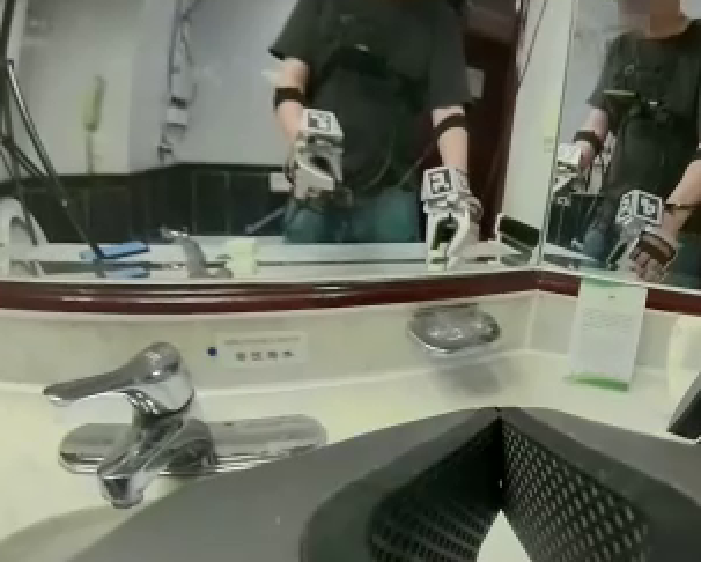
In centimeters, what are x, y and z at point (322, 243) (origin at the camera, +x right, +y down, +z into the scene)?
(-8.1, -10.5, 105.4)

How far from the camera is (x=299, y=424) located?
0.385 m

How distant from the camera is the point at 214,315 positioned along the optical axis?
402 mm

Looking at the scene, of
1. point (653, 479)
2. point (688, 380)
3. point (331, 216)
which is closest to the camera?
point (653, 479)

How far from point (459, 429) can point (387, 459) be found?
0.025 meters

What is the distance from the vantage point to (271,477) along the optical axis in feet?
0.267

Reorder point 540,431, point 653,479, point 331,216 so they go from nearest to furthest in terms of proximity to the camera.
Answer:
point 653,479 → point 540,431 → point 331,216

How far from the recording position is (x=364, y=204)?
3.373ft

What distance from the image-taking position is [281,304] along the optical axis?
16.01 inches

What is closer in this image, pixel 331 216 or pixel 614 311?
pixel 614 311

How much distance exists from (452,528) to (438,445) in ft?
0.076

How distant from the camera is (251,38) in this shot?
6.596ft

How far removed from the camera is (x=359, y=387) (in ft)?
1.450

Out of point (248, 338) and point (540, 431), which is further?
point (248, 338)

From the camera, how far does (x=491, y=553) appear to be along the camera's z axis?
0.744 ft

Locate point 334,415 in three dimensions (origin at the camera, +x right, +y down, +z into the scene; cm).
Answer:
(-2.3, 14.8, 40.1)

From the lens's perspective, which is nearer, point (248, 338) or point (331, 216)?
point (248, 338)

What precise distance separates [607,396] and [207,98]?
253.4 centimetres

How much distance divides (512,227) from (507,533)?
90.0 cm

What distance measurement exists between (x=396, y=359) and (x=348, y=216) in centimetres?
65.4

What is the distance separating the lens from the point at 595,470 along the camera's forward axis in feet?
0.198

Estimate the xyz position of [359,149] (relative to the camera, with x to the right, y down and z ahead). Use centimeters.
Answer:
(1.1, -36.3, 95.8)

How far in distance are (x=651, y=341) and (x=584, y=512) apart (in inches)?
18.54
